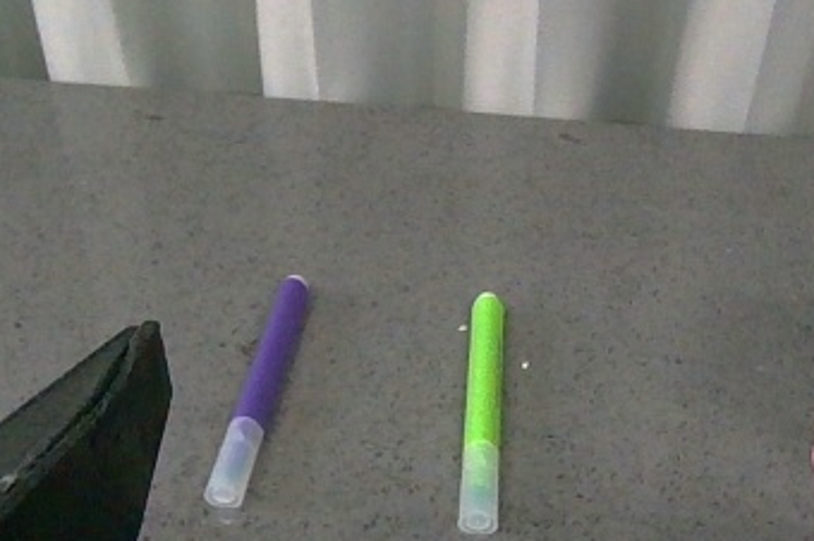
What's the distance to the dark purple marker pen from the camera position?

The z-distance from the camera to the dark purple marker pen is 46.1 cm.

how far left or right do the fingers have to go to be in line with the dark purple marker pen

The left/right gap between the gripper fingers and the dark purple marker pen measures 9.2 cm to the left.

